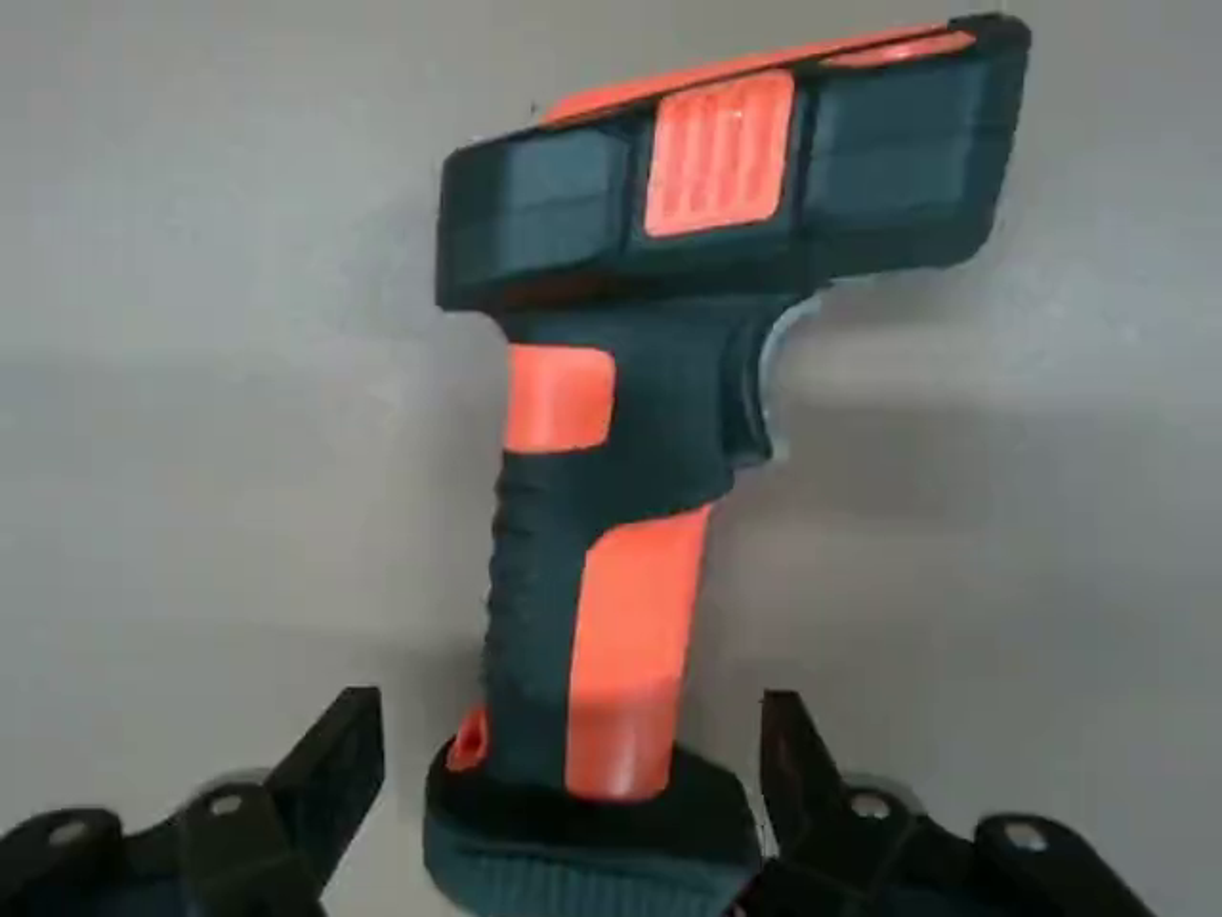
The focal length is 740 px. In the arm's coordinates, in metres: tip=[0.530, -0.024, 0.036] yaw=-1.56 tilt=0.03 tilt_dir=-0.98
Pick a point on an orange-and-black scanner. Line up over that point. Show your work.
Orange-and-black scanner: pixel (669, 404)
Where the gripper would land: (575, 709)
Offset right in the image: about 0.018 m
Offset up in the image: about 0.065 m
Image right, in the arm's axes = (cos(yaw), sin(yaw)) = (cos(-1.56), sin(-1.56)) = (0.011, -1.000)
Image up, in the arm's axes = (-sin(yaw), cos(yaw)) = (1.000, 0.011)
Move = offset right * image right + offset up * image up = 0.018 * (0.011, -1.000) + 0.065 * (1.000, 0.011) = (0.065, -0.017) m
New position = tip + move = (0.530, -0.024) + (0.065, -0.017) = (0.595, -0.041) m
Length of the move = sqrt(0.065^2 + (-0.017)^2) = 0.067 m
Lined up already (within 0.02 m)? 0.067 >= 0.02, so no
